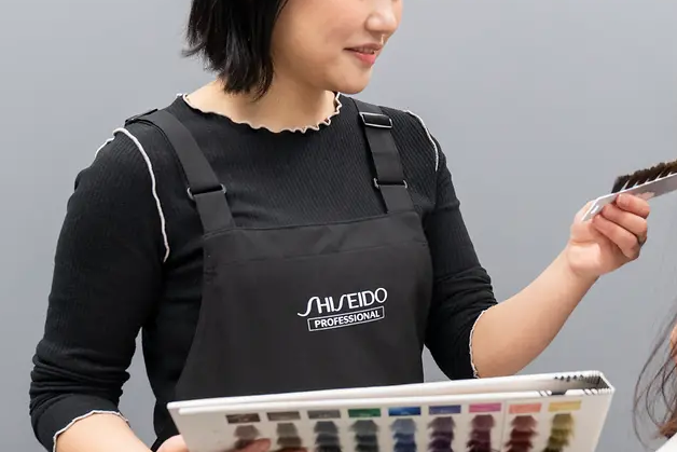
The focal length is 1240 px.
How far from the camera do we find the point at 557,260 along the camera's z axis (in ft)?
5.01

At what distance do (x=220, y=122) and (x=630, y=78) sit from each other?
1.12 metres

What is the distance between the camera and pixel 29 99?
223cm

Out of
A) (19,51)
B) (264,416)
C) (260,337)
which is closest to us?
(264,416)

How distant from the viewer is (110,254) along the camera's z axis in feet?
4.74

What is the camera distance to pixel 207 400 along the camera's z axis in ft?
3.65

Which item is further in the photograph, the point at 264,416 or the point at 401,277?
the point at 401,277

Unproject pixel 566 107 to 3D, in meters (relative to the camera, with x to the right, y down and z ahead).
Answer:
(0.44, -0.23, 2.35)

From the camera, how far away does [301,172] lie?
1529 millimetres

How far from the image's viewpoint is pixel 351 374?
1461 mm

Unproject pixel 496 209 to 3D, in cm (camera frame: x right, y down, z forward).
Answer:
(30, -3, 235)

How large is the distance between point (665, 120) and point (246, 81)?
3.77 ft

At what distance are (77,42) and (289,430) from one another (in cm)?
127

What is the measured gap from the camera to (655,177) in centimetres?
137

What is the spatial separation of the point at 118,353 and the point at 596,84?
1219mm

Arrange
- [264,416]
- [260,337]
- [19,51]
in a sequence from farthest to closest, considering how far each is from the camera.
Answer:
1. [19,51]
2. [260,337]
3. [264,416]

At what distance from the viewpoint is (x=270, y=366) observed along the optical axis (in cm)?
144

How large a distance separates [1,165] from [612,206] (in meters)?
1.19

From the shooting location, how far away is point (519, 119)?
234 cm

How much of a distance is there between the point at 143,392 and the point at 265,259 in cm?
90

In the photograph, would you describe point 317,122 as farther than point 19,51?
No

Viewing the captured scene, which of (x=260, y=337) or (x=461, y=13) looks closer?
(x=260, y=337)

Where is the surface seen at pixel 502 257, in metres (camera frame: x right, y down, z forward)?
(0.31, 0.06, 2.35)
